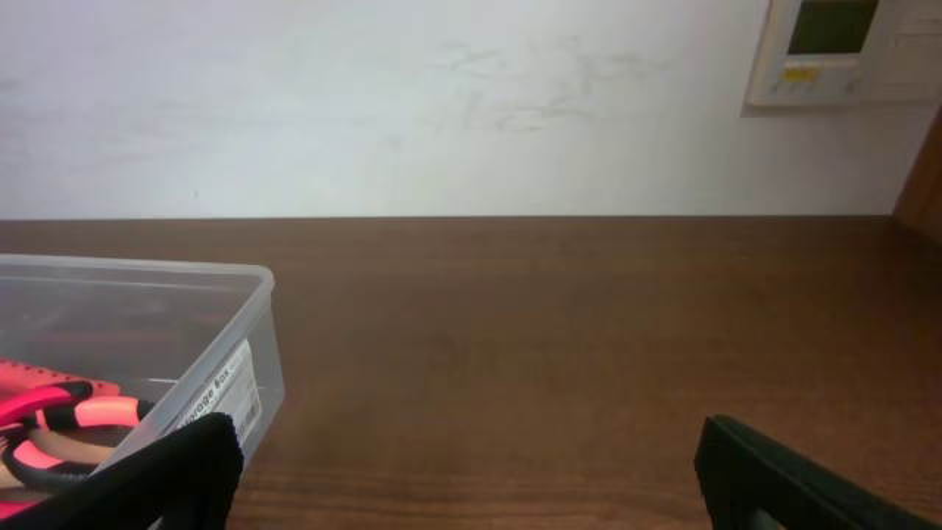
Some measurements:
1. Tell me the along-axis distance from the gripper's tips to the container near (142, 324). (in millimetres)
214 mm
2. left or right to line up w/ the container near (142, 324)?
left
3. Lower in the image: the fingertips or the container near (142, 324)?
the fingertips
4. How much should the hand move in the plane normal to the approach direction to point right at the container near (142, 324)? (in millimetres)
left: 232 mm and down: 108 mm
